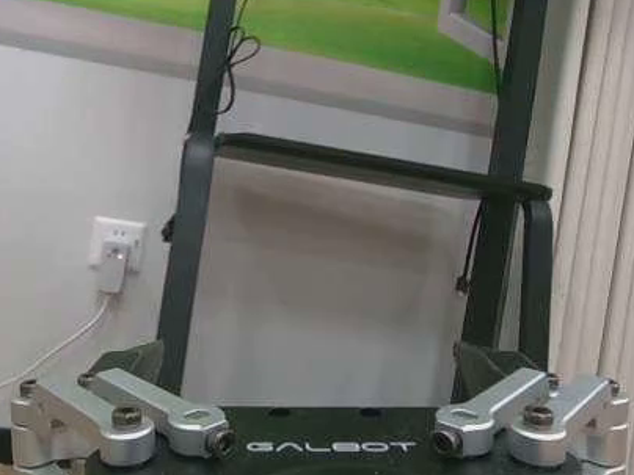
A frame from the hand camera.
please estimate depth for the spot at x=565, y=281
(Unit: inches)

Roughly 42.5 inches

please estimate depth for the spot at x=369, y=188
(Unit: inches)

Roughly 44.4 inches

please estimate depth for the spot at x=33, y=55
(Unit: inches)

Roughly 37.5 inches

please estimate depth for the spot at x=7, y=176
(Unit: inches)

Roughly 37.7 inches

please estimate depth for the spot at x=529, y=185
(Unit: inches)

Roughly 34.3 inches

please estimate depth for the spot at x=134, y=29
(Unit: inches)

Roughly 39.0 inches

